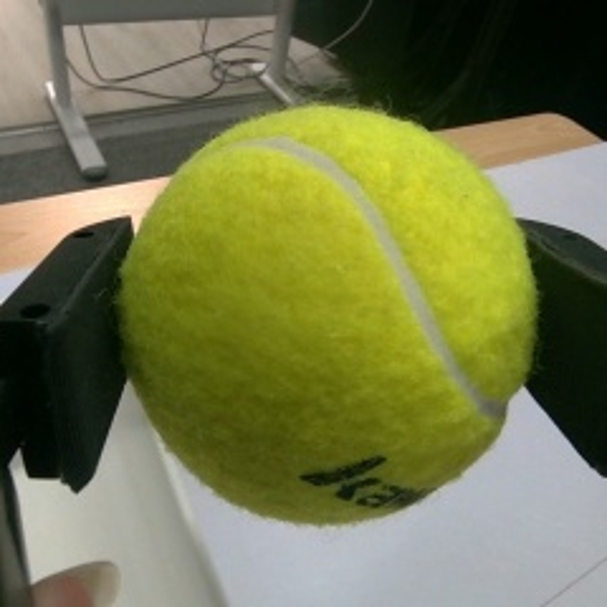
(1) Is the tennis ball at [324, 307] small enough across to fit a 2.7 centimetres opening?
[A] No [B] Yes
Solution: A
